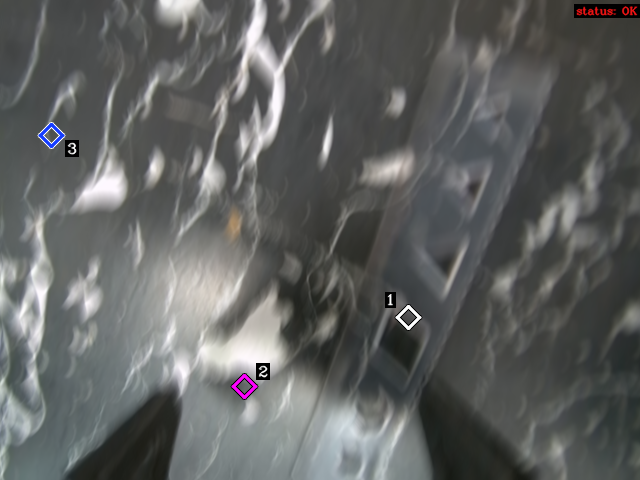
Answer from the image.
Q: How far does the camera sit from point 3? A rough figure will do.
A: 10 centimeters.
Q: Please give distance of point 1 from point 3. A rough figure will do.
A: 14 centimeters.
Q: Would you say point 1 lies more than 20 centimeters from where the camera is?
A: Nope.
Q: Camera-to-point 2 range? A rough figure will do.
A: 11 centimeters.
